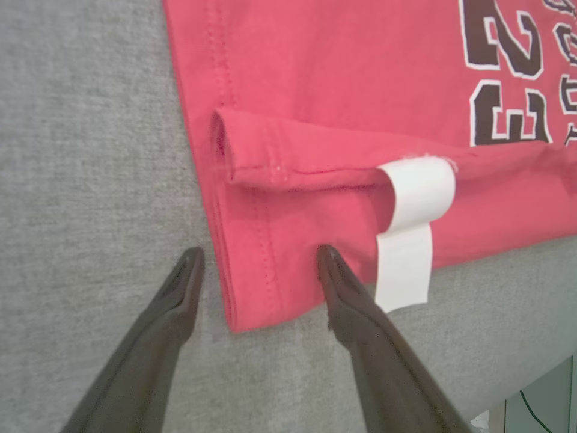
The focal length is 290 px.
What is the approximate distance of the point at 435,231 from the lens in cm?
12.7

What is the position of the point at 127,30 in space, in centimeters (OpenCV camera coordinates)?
(-4.7, -5.5, 8.3)

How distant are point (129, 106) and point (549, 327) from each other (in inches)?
12.27

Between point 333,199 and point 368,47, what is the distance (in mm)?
65

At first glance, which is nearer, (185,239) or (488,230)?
(185,239)

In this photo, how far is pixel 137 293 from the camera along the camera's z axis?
3.38 inches

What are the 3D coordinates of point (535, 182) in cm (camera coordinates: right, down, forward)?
(13.2, -1.8, 16.6)

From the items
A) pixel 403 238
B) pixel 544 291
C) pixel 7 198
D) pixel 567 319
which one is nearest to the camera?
pixel 7 198

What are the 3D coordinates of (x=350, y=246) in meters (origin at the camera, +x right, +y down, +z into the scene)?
(0.022, 0.011, 0.111)

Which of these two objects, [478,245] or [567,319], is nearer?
[478,245]

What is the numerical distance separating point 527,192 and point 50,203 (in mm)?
208

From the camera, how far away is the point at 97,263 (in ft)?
0.263

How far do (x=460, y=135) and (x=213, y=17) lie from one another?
0.122 meters

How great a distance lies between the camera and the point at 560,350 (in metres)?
0.260

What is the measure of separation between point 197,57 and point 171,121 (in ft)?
0.070

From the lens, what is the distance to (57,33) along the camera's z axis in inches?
2.92

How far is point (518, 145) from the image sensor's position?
15.0 cm

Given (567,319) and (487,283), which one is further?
(567,319)

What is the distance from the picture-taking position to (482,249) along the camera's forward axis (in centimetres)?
14.3

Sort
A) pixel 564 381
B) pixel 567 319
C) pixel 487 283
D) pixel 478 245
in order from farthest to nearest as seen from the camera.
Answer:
pixel 564 381
pixel 567 319
pixel 487 283
pixel 478 245

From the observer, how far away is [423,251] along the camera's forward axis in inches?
4.52

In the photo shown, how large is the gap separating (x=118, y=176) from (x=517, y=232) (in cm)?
17.9

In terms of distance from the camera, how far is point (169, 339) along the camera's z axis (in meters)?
0.070
